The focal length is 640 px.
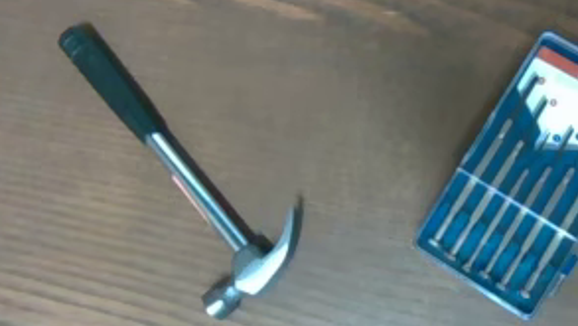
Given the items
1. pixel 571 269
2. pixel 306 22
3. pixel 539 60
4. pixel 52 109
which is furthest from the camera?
pixel 52 109

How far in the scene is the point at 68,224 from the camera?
14.88 inches

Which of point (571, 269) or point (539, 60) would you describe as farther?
point (539, 60)

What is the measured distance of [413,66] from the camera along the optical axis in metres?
0.342

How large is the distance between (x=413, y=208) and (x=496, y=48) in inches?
3.81

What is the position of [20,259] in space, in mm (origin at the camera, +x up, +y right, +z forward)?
(-53, -141, 382)

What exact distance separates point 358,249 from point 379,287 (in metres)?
0.022

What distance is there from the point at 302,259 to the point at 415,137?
3.42 inches

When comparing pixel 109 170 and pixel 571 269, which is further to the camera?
pixel 109 170

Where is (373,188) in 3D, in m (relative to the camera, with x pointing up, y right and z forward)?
(-0.013, 0.045, 0.335)

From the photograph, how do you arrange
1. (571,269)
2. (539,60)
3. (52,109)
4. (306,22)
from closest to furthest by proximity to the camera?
1. (571,269)
2. (539,60)
3. (306,22)
4. (52,109)

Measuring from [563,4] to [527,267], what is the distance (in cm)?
14.3

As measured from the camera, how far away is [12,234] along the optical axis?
38.6 centimetres

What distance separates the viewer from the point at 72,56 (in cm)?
38.6

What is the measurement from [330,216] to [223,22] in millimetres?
126

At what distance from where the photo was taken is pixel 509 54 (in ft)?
1.077

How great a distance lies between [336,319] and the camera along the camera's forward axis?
0.328 meters

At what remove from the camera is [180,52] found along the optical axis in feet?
1.247

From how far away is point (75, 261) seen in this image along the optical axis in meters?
0.373

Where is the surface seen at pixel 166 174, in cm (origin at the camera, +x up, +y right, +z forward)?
(-0.7, -6.3, 36.8)

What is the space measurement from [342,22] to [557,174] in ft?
0.470

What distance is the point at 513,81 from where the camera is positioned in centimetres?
31.7
